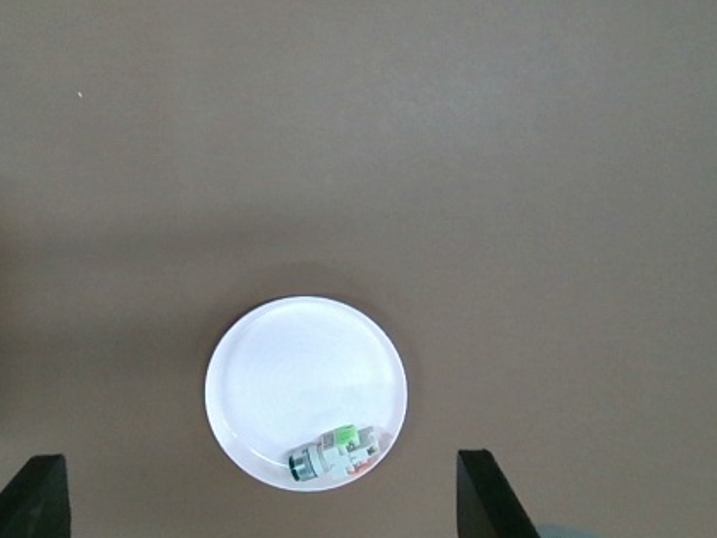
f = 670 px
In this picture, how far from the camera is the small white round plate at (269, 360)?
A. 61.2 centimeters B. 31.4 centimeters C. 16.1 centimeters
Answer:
A. 61.2 centimeters
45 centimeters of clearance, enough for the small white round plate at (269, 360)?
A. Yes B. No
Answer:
A. Yes
